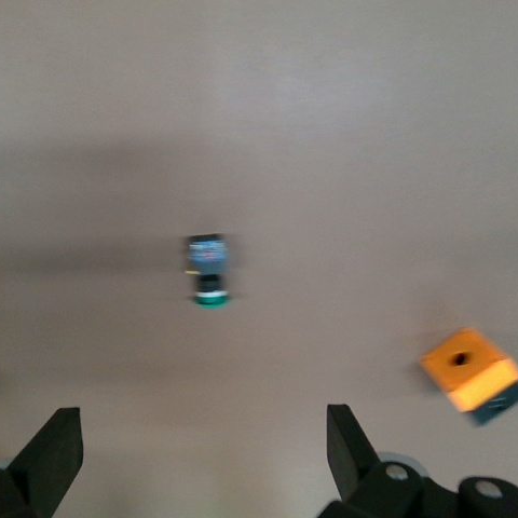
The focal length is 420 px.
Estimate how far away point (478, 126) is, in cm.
44.5
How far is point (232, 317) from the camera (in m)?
0.507
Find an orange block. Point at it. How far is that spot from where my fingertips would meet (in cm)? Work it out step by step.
Where the fingertips would meet: at (204, 412), depth ≈ 16.4 cm
Orange block: at (471, 369), depth ≈ 47.4 cm
Forward = object depth - fingertip depth = 47.4 - 16.4 = 31.0 cm
Right of the fingertips ≈ 28.4 cm
Down from the fingertips ≈ 6.5 cm
Straight-line distance = √(forward² + right² + down²) = √(31.0² + 28.4² + 6.5²) = 42.5 cm
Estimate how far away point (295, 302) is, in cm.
50.4
